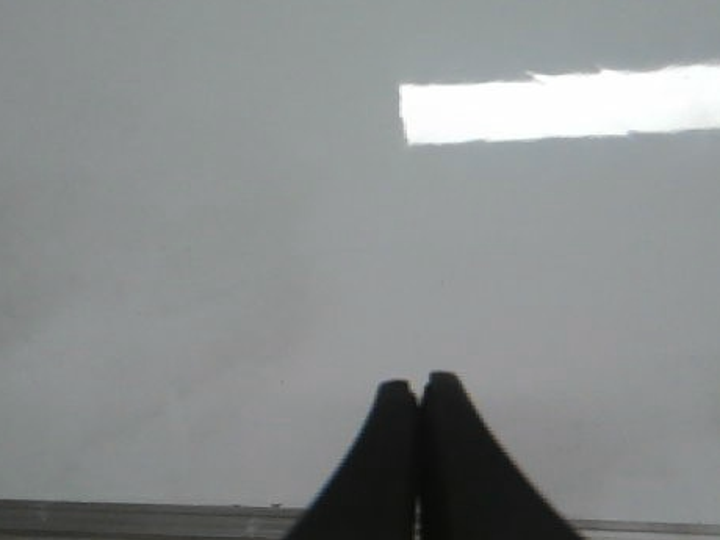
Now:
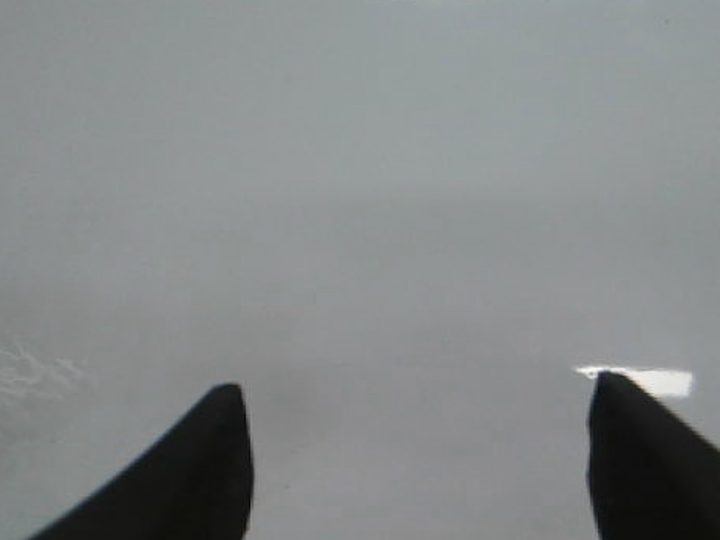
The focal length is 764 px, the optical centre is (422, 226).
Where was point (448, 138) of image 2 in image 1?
[471, 23]
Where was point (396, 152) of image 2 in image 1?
[417, 39]
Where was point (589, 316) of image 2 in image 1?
[624, 190]
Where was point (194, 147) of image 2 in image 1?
[213, 43]
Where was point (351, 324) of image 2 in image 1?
[363, 207]
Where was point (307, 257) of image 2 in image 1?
[320, 142]
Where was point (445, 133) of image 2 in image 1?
[468, 19]
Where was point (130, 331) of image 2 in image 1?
[129, 222]
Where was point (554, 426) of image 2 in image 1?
[589, 307]
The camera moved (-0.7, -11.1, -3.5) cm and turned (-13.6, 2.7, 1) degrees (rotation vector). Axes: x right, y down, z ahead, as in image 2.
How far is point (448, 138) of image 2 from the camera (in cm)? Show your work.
Match in image 1: (471, 23)
Lens distortion: small
Without the rotation = (471, 23) rotated by (13.6, -2.7, -1) degrees = (432, -188)
Disparity in y = -188 - 138 = -326 px
Pixels from centre = -188 - 226 = -414 px
Depth = (focal length × move down - pixels from centre × move ahead) / disparity = (764 × (-11.1) - (-414) × (-3.5)) / (-326) = (-8480.4 - 1449) / (-326) = -9929.4 / (-326) = 30.5 cm
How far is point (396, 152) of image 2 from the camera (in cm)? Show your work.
Match in image 1: (417, 39)
Lens distortion: small
Without the rotation = (417, 39) rotated by (13.6, -2.7, -1) degrees = (373, -169)
Disparity in y = -169 - 152 = -321 px
Pixels from centre = -169 - 226 = -395 px
Depth = (focal length × move down - pixels from centre × move ahead) / disparity = (764 × (-11.1) - (-395) × (-3.5)) / (-321) = (-8480.4 - 1382.5) / (-321) = -9862.9 / (-321) = 30.7 cm
